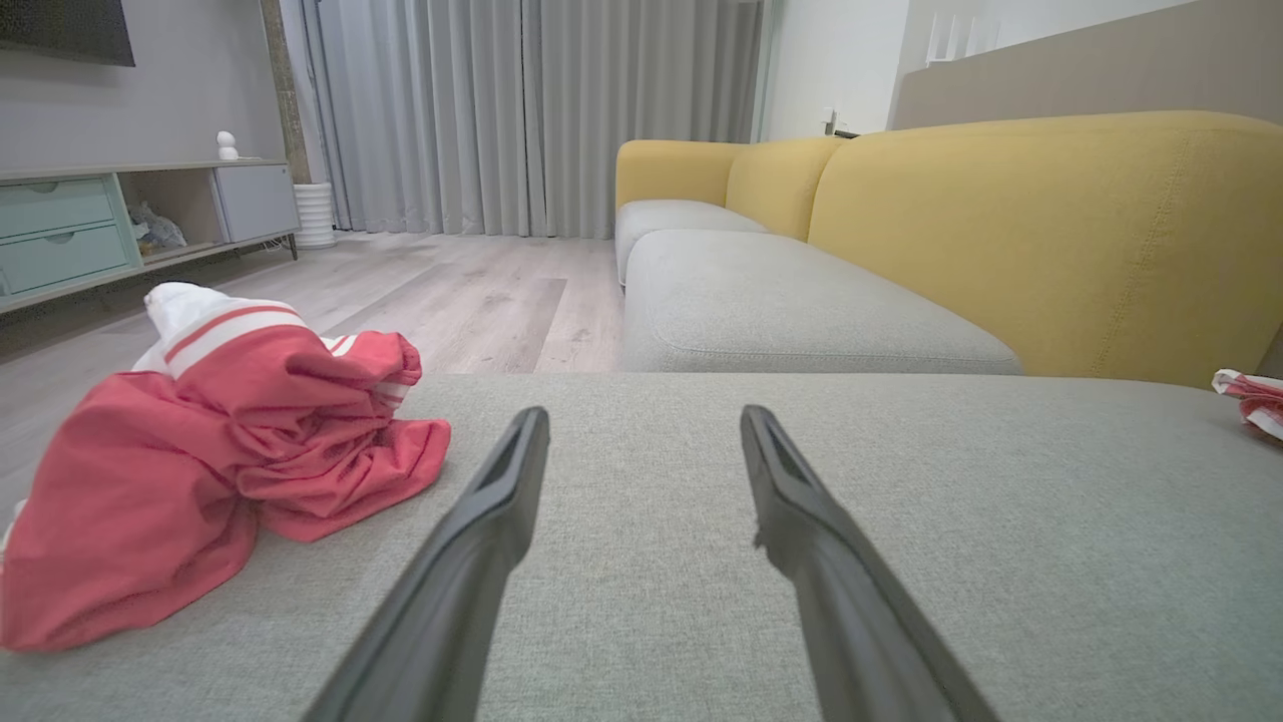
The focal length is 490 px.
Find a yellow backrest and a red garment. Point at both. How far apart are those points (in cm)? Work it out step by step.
Yellow backrest: at (1085, 229), depth ≈ 67.0 cm
Red garment: at (216, 449), depth ≈ 21.2 cm
Offset in the image plane ≈ 85.6 cm
Depth offset = 67.0 - 21.2 = 45.8 cm
Total distance = √(offset in the image plane² + depth offset²) = √(85.6² + 45.8²) = 97.1 cm
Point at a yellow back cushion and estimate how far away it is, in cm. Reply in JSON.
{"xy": [777, 168], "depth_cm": 194.0}
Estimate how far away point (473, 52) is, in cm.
316.1
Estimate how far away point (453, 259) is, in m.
2.73
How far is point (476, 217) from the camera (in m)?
3.57
